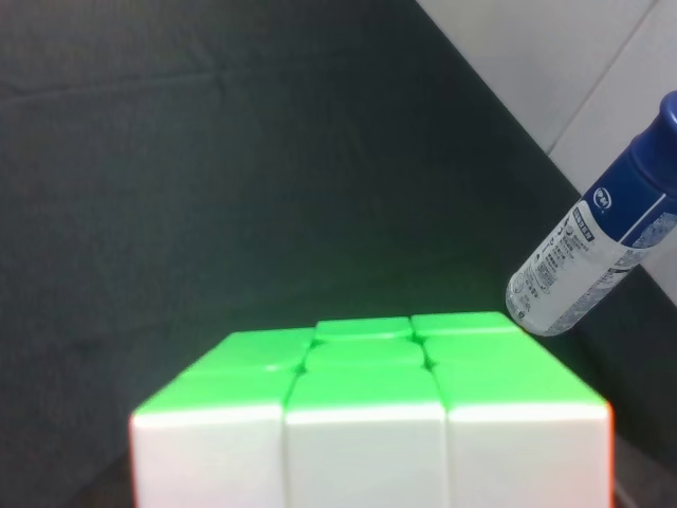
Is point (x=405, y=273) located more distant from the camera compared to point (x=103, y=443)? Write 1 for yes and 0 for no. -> 1
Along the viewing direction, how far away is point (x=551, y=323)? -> Maybe 39.7 cm.
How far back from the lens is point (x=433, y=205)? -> It's about 46.3 cm away.
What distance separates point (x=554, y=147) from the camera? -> It's 50.6 cm away.
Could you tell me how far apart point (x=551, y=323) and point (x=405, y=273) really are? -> Straight line: 9.5 cm.
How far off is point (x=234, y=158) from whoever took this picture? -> It's 43.8 cm away.
